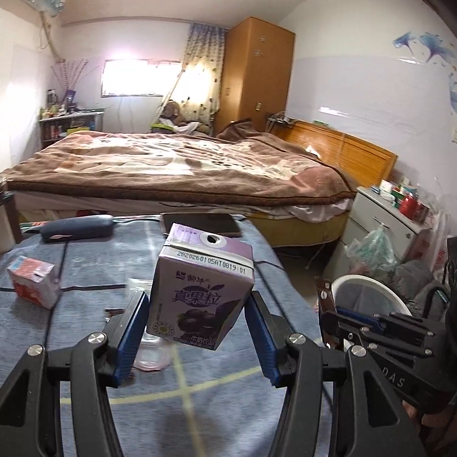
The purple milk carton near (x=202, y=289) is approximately 48 millimeters in width.
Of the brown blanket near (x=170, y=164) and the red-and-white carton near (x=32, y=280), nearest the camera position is the red-and-white carton.
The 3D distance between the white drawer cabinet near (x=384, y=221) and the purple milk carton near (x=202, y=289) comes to 1019 millimeters.
